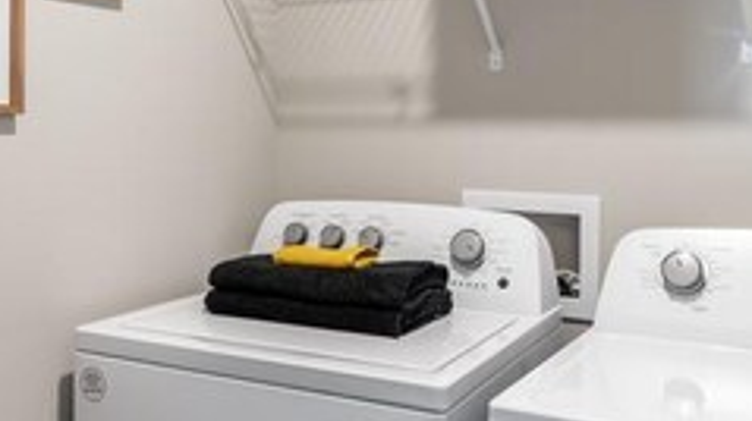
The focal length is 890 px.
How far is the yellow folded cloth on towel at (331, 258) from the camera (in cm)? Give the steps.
Endpoints: (270, 255), (378, 259)
Actual size: about 19.3 cm
Size in pixels = sqrt((378 - 270)^2 + (259 - 255)^2) = 108 px
Depth = focal length * actual size / size in pixels = 890 * 19.3 / 108 = 159.0 cm
